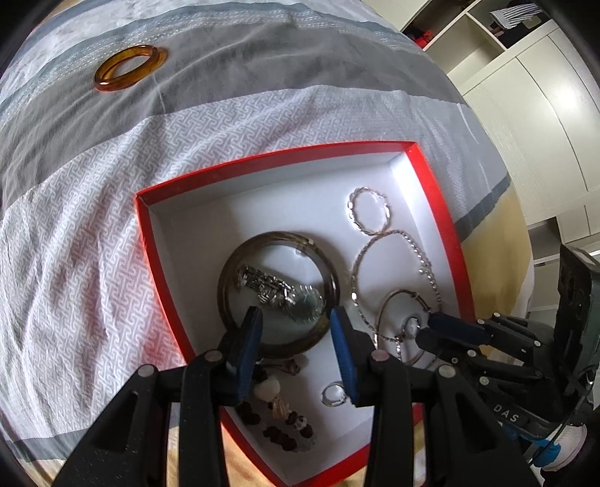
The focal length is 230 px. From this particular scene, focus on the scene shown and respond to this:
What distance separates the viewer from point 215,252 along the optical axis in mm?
129

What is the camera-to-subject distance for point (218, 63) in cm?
15.3

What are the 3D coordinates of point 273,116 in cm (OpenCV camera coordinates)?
(-1.9, -10.7, 15.9)

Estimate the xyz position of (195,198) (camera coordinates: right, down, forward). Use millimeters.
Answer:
(-57, -30, 117)

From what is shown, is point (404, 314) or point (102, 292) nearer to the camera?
point (102, 292)

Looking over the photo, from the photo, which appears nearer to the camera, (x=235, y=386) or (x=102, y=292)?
(x=235, y=386)

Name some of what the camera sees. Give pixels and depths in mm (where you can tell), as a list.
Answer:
- dark bangle (225, 274)
- ornate silver bracelet (268, 289)
- red box (263, 157): 113 mm
- amber bangle (129, 67)

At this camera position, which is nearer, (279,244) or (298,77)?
(279,244)

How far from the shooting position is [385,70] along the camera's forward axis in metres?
0.24

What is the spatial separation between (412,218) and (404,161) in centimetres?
5.3

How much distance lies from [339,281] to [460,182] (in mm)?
229

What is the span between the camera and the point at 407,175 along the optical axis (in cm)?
18.0

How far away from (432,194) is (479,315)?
0.584 ft

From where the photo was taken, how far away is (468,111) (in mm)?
338

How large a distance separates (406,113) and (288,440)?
0.35 m

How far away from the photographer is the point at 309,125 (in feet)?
0.55

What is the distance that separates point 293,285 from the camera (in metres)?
0.14

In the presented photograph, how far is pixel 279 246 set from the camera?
5.71 inches
